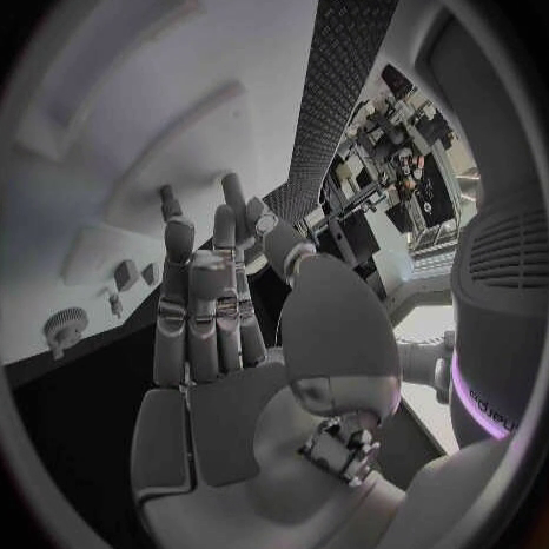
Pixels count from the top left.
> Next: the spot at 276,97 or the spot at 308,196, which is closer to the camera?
The spot at 276,97
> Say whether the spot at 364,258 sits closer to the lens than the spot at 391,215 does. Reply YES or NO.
YES
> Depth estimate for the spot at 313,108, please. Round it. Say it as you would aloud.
Twelve centimetres
